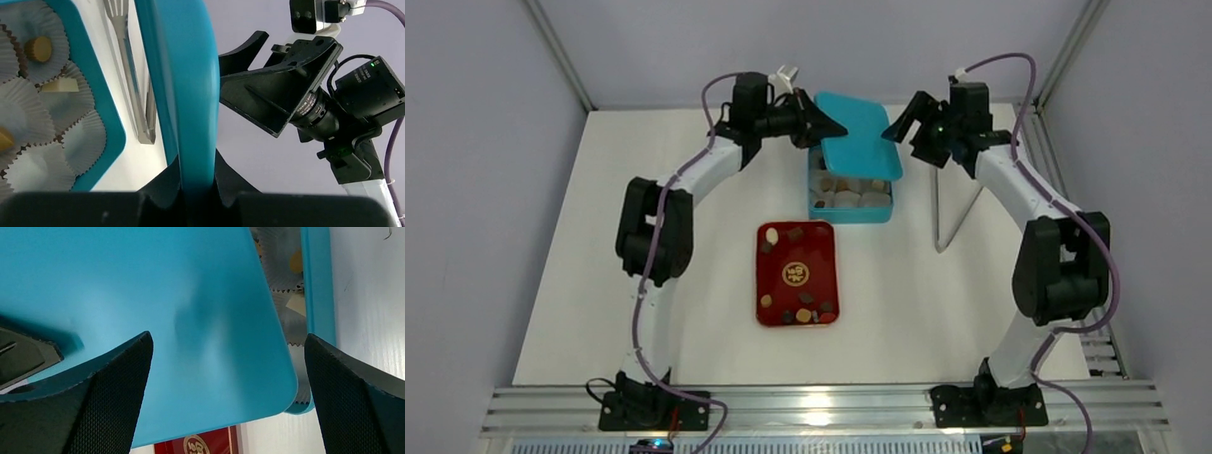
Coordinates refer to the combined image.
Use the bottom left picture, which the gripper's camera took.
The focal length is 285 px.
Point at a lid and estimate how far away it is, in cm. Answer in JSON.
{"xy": [146, 278], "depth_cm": 17.4}
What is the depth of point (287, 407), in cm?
17.9
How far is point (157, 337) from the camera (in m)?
0.180
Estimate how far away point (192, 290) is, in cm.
17.2
